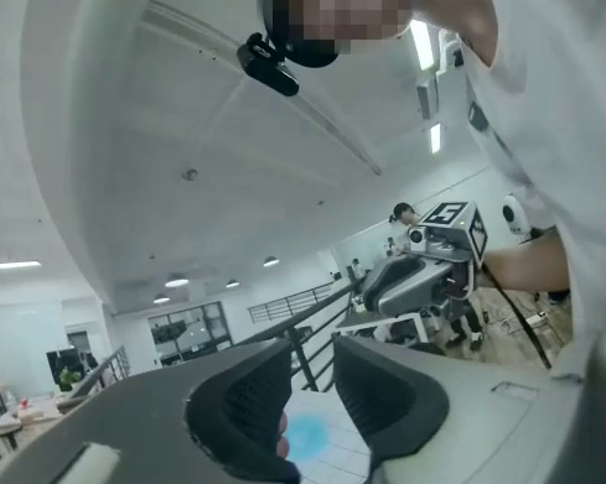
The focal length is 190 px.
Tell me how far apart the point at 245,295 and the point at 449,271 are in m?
7.286

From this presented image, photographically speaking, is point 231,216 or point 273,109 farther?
point 231,216

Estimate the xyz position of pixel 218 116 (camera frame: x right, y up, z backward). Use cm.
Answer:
(-107.4, 159.3, -200.4)

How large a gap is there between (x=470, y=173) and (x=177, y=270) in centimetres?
813.2

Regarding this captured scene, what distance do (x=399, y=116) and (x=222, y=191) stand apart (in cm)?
369.1

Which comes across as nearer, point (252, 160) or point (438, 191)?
point (252, 160)

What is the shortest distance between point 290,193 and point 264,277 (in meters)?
3.928

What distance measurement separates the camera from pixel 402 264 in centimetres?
25.1

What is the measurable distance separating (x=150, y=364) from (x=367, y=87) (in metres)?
8.943

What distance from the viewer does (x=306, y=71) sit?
174.9 centimetres

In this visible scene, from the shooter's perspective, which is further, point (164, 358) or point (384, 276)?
point (164, 358)

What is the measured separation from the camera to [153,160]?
6.841 ft

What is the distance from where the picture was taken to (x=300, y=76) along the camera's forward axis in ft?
5.838

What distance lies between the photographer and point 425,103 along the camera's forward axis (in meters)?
1.893

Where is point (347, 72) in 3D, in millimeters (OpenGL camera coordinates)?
(582, 2224, -1911)

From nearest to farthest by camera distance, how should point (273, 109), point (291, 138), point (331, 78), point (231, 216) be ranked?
point (331, 78)
point (273, 109)
point (291, 138)
point (231, 216)

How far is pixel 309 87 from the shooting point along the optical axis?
196.2 centimetres

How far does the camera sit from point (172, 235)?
143.89 inches

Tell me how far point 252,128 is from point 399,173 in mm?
4228

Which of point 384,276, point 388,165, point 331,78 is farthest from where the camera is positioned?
point 388,165

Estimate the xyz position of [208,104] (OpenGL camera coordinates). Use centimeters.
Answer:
(-113.0, 164.7, -180.5)

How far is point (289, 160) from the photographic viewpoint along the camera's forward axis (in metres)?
3.278

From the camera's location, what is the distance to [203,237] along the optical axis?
4198 millimetres
